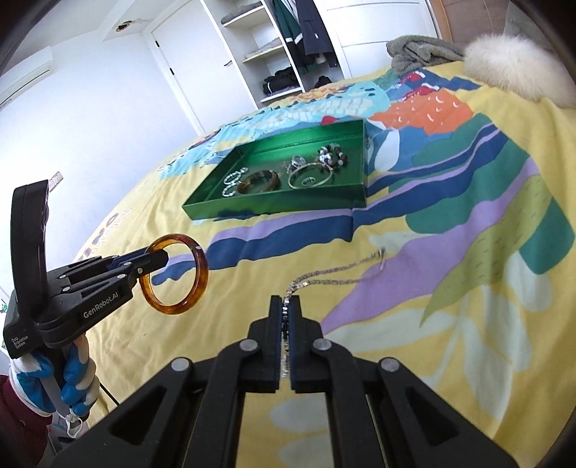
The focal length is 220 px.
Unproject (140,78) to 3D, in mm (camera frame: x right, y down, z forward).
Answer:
(-1575, -1778, 1499)

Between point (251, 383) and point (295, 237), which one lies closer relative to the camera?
point (251, 383)

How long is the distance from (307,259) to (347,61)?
1.496 meters

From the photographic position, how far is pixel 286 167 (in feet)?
1.223

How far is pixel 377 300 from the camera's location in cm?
16.0

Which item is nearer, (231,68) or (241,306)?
(241,306)

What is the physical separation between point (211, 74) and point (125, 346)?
98.89 inches

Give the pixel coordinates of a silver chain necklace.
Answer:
(342, 270)

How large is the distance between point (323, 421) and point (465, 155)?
0.310 meters

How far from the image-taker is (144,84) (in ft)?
5.152

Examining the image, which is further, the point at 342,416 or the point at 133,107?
the point at 133,107

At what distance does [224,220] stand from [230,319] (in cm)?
16.7

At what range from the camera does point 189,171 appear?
1.952 feet

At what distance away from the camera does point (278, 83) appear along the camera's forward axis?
140.5cm

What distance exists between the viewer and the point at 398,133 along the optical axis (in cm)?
28.0

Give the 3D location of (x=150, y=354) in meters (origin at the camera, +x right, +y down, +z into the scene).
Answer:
(-0.164, 0.138, 0.208)

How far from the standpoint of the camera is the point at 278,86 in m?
1.429

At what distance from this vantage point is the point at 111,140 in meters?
1.401
